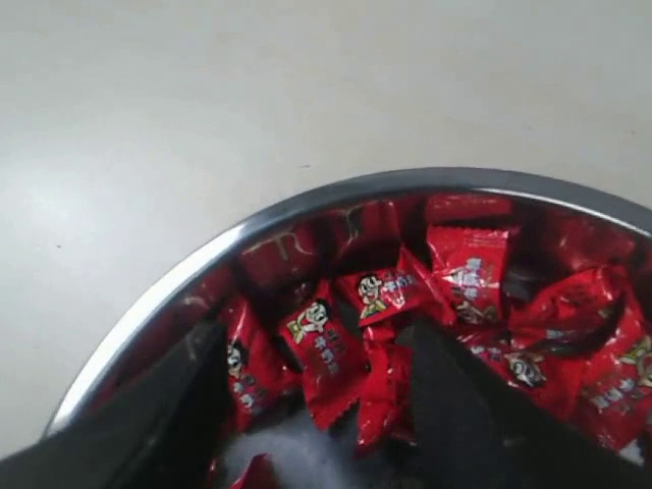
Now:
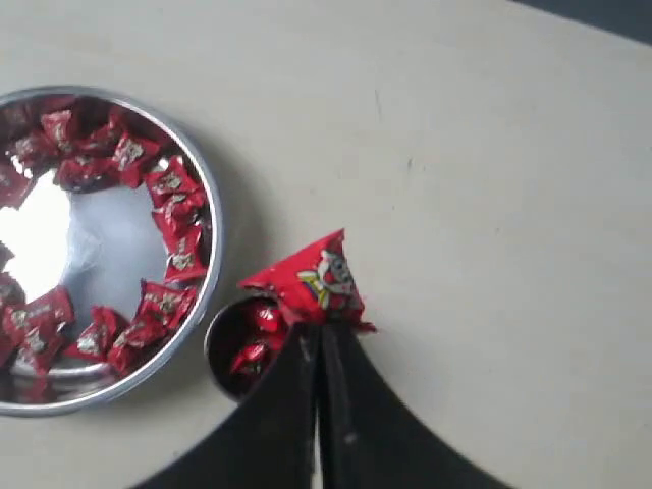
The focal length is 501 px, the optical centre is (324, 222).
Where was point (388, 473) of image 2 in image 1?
on the gripper
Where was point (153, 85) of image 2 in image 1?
[630, 178]
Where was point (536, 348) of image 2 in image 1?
out of view
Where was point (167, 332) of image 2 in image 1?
out of view
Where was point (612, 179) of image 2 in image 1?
out of view
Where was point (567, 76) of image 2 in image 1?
out of view
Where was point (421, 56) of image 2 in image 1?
out of view
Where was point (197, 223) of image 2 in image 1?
out of view
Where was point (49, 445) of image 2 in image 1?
out of view
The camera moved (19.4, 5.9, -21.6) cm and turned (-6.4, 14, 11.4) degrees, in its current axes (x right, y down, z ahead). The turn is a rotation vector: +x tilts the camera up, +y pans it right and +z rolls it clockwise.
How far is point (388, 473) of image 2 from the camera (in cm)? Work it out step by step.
Same point in image 1: it moves with the camera, so can't triangulate
Estimated depth ≈ 6.2 cm
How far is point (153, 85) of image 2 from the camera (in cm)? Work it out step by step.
Same point in image 1: (630, 178)
Lens distortion: small
Without the rotation = (630, 178) rotated by (6.4, -14, -11.4) degrees = (468, 85)
Shift in x = 468 - 153 = 315 px
Pixels from centre = 468 - 324 = 144 px
Depth = (focal length * move right - pixels from centre * move ahead) / shift = (501 * 19.4 - 144 * (-21.6)) / 315 = (9719.4 - (-3110.4)) / 315 = 12829.8 / 315 = 40.7 cm
